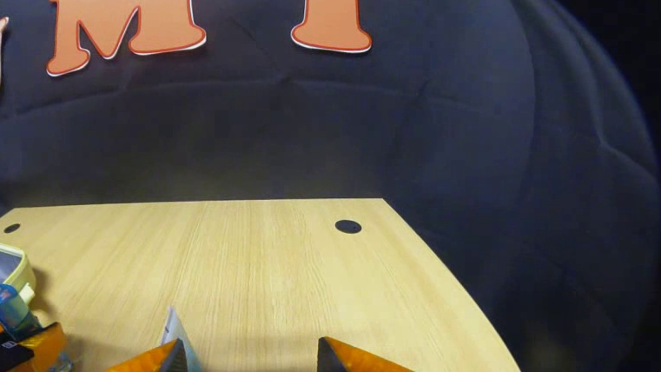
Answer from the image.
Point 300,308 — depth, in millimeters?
About 316 mm from the camera.
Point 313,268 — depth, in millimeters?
About 398 mm from the camera.
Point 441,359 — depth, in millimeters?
About 254 mm from the camera.
